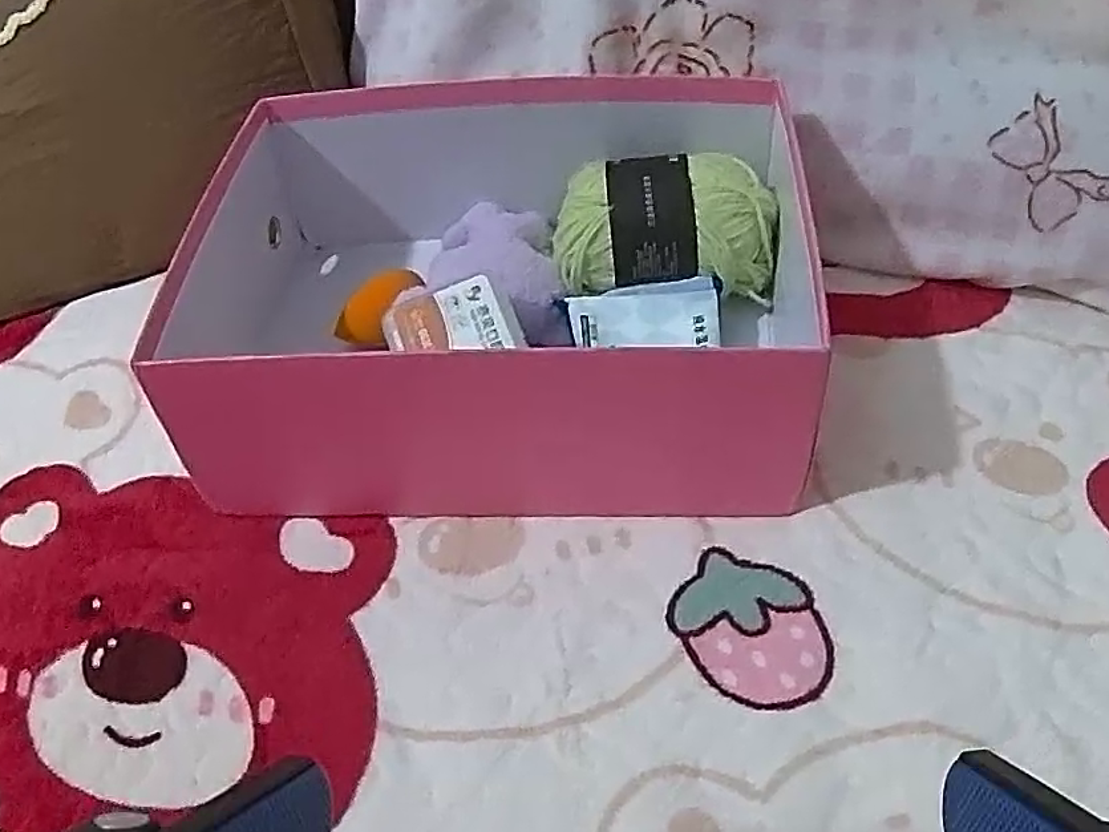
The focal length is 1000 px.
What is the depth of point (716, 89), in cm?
46.3
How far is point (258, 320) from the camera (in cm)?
48.0
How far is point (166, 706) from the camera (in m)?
0.38
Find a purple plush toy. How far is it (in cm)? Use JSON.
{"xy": [486, 245], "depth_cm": 48.6}
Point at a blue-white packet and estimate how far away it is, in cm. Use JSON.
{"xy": [647, 318], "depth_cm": 46.5}
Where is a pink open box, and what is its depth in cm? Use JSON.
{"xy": [492, 431], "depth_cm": 39.0}
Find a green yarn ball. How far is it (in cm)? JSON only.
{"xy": [664, 222], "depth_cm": 46.4}
